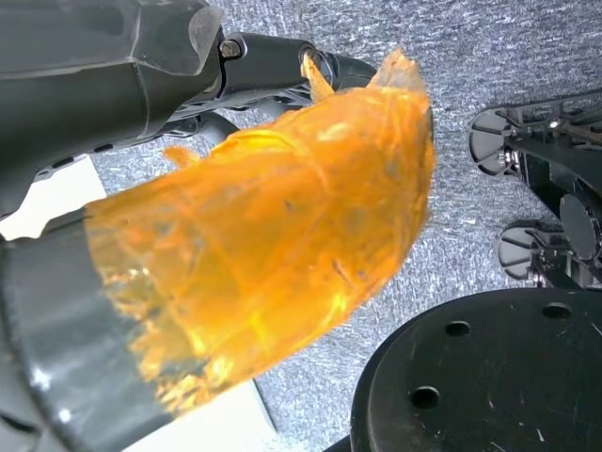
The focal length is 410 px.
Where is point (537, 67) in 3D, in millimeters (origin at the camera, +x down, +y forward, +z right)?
(-218, 570, 324)

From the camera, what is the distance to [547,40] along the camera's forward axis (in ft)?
1.800

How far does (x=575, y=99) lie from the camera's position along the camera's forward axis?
0.543m

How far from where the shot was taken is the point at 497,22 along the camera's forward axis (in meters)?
0.566

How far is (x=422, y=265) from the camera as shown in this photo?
2.727ft

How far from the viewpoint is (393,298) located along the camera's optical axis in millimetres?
913

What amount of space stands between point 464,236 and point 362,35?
0.396 metres

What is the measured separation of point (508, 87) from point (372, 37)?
221 millimetres

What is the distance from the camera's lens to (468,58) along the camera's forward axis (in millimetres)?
607

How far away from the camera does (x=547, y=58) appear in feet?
1.832

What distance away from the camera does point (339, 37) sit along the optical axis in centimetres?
68.4

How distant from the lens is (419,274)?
2.772 feet

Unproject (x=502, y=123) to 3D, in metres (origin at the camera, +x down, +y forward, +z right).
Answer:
(-0.153, 0.619, 0.300)

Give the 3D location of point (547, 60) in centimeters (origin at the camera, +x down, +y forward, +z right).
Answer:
(-22.3, 55.9, 33.2)
